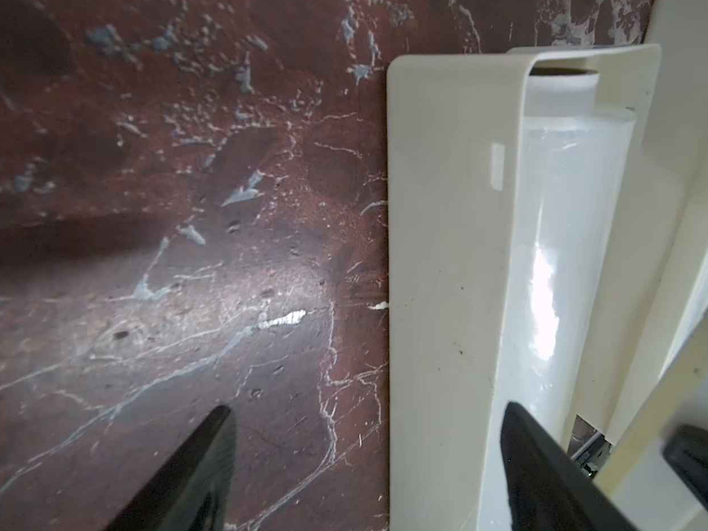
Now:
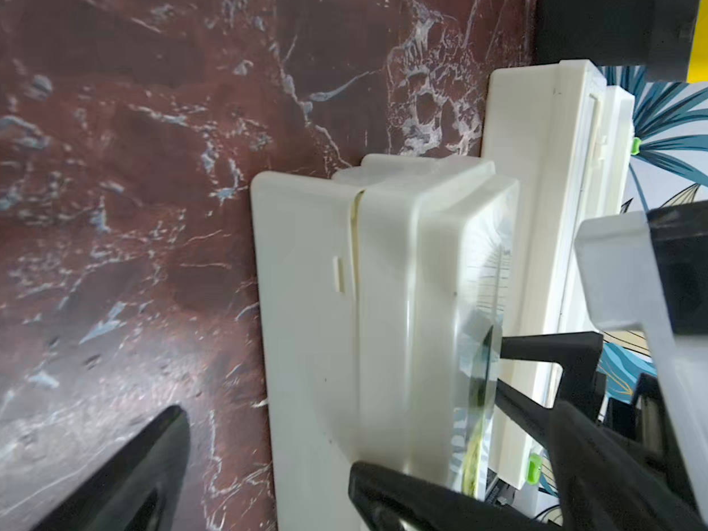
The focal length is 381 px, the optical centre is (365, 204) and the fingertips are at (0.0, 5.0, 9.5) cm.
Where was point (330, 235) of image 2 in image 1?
[493, 117]
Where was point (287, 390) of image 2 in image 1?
[409, 294]
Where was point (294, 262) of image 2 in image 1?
[436, 150]
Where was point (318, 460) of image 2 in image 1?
[443, 369]
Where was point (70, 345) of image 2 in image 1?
[214, 205]
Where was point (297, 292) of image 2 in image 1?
[434, 185]
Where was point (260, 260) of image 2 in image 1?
[391, 154]
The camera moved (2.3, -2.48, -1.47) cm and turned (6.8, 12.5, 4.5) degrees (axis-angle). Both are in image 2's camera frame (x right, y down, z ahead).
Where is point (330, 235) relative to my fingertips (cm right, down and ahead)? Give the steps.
Same point in image 1: (493, 117)
Lens distortion: small
With the camera's turn undone = (493, 117) rotated by (-6.8, -12.5, -4.5) degrees = (399, 161)
Shift in y = 161 - 235 = -74 px
Pixels from centre = 161 - 204 = -43 px
Depth = (focal length × move down - pixels from centre × move ahead) / shift = (381 × (-2.48) - (-43) × (-1.47)) / (-74) = (-944.88 - 63.21) / (-74) = -1008.09 / (-74) = 13.6 cm
Right of the camera = (x - centre x) × depth / focal length = (330 - 365) × 13.6 / 381 = -1.2 cm
Down from the camera = (y - centre y) × depth / focal length = (235 - 204) × 13.6 / 381 = 1.1 cm
From the fingertips = (right, down, depth) - fingertips = (-1.2, 1.1, 13.6) - (0.0, 5.0, 9.5) = (-1.2, -3.9, 4.1) cm
Between the fingers? no
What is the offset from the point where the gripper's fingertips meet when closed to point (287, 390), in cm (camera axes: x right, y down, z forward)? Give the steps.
Same point in image 1: (409, 294)
Lens distortion: small
With the camera's turn undone = (409, 294) rotated by (-6.8, -12.5, -4.5) degrees = (335, 342)
Shift in x = 335 - 287 = 48 px
Pixels from centre = 335 - 365 = -30 px
Depth = (focal length × move right - pixels from centre × move ahead) / shift = (381 × 2.3 - (-30) × (-1.47)) / 48 = (876.3 - 44.1) / 48 = 832.2 / 48 = 17.3 cm
Right of the camera ≈ -3.5 cm
Down from the camera ≈ 7.9 cm
From the fingertips = (right, down, depth) - fingertips = (-3.5, 7.9, 17.3) - (0.0, 5.0, 9.5) = (-3.5, 2.9, 7.8) cm
Between the fingers? no
